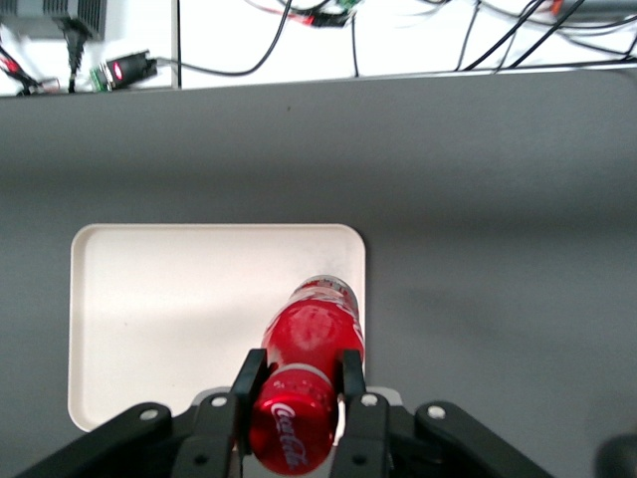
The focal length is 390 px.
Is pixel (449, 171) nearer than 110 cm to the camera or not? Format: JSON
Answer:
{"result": true}
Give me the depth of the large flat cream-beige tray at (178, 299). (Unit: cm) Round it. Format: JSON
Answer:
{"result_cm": 49}
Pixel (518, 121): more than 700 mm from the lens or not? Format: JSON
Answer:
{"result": false}
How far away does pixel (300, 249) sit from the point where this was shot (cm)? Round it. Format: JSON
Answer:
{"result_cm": 48}
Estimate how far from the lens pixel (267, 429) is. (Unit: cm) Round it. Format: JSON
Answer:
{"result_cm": 12}
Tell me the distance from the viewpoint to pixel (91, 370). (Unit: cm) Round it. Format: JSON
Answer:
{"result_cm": 49}
